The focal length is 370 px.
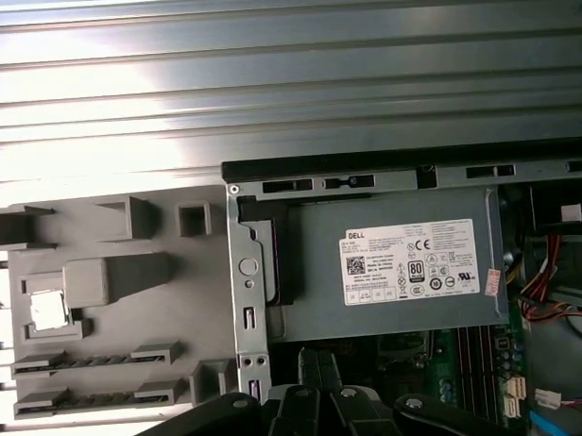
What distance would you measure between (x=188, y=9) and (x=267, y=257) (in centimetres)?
31.4

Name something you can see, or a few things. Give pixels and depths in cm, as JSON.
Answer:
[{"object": "grey tray", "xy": [168, 317], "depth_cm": 35.9}, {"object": "cpu", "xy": [46, 309], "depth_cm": 34.6}]

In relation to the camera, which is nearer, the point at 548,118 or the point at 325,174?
the point at 325,174

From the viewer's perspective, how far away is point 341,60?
0.382 metres

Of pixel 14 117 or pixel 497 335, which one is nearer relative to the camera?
pixel 497 335

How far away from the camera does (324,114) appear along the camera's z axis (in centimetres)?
37.9

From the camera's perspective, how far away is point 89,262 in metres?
0.224

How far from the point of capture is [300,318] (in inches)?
8.21

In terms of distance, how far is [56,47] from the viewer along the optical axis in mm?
381

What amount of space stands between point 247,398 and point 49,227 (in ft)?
1.134

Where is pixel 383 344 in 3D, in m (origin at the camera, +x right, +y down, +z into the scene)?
(0.084, 0.116, 0.337)

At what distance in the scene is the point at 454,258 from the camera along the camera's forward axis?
0.211 meters

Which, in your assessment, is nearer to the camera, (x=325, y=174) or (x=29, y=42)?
(x=325, y=174)

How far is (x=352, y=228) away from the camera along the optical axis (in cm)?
21.1

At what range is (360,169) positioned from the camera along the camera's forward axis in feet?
0.667

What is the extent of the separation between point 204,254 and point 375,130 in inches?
8.27

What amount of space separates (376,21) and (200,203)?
258 millimetres

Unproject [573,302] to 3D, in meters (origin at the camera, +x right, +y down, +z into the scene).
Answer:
(0.229, 0.069, 0.299)
